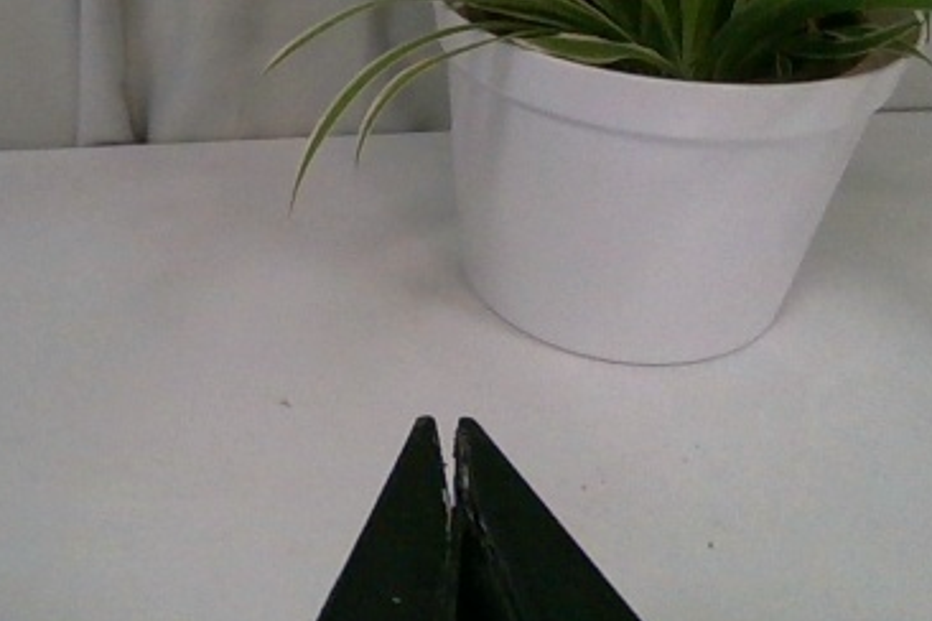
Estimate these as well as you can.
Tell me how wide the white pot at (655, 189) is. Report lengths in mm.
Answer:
~138 millimetres
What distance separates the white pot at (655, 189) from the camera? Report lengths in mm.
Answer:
~344 millimetres
